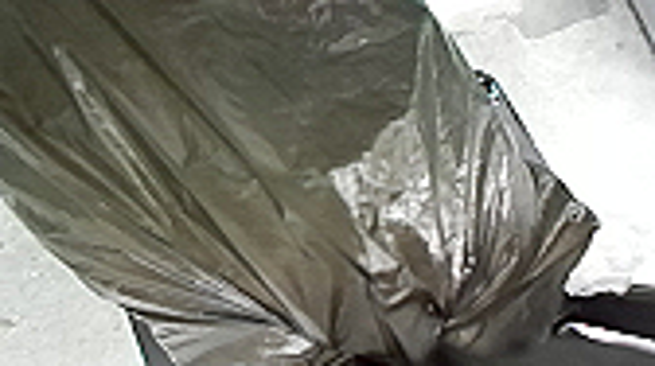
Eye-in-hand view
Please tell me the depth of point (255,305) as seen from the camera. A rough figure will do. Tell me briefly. Relative to the camera, point (255,305) sits at a depth of 15 cm.
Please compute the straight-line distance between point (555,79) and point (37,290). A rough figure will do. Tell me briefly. The straight-line distance between point (555,79) and point (37,290) is 138 cm.
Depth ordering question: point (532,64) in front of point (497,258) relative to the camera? Nope
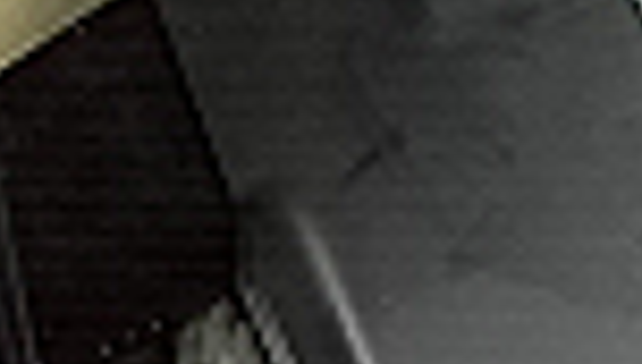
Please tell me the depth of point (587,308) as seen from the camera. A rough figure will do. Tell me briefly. Relative to the camera, point (587,308) sits at a depth of 39 cm.
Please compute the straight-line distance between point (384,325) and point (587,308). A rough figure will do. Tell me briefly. The straight-line distance between point (384,325) and point (587,308) is 10 cm.
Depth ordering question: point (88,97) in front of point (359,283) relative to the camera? Nope
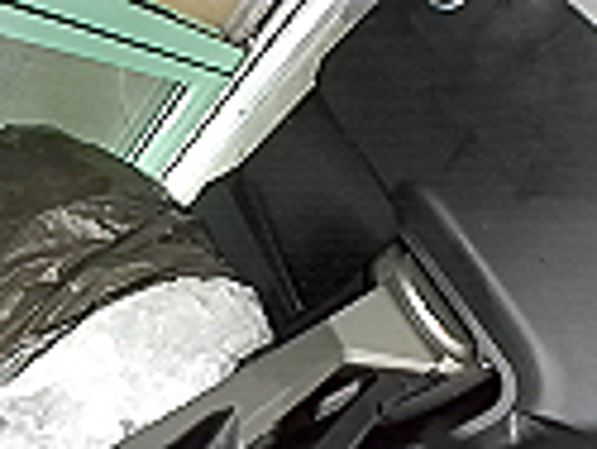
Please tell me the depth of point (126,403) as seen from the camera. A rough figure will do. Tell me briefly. Relative to the camera, point (126,403) sits at a depth of 26 cm.
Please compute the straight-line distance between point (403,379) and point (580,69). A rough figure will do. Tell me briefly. The straight-line distance between point (403,379) and point (580,69) is 29 cm.
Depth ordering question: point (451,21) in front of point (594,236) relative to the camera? Nope
